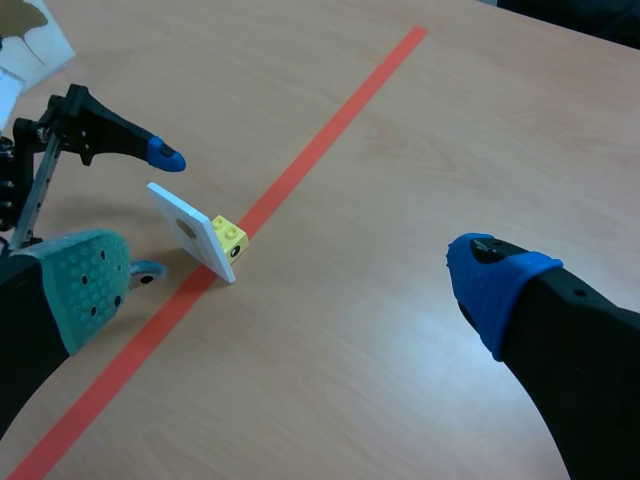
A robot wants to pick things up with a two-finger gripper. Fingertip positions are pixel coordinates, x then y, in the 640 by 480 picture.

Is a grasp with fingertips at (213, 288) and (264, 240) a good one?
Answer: No

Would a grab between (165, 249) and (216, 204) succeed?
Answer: Yes

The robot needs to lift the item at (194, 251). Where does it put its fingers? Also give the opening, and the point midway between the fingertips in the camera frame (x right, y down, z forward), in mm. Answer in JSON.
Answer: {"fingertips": [[143, 210], [239, 245]], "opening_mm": 84, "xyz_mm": [-102, -8, 291]}

